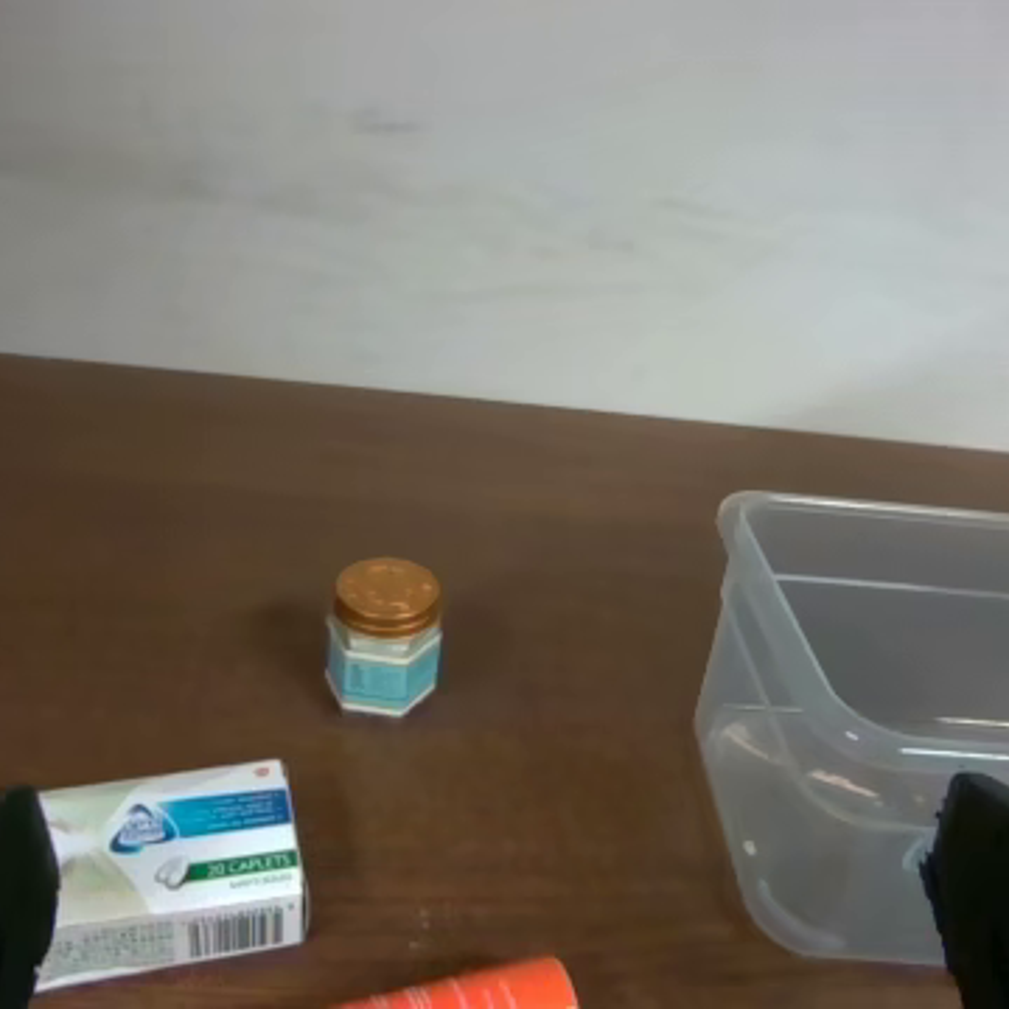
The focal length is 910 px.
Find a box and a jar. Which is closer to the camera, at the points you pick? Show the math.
Box: pixel (177, 842), depth ≈ 26.1 cm
Jar: pixel (390, 592), depth ≈ 33.8 cm
Compare the depths: 26.1 < 33.8
Closer: box
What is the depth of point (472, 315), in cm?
61.1
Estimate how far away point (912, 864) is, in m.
0.257
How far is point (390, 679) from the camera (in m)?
0.344
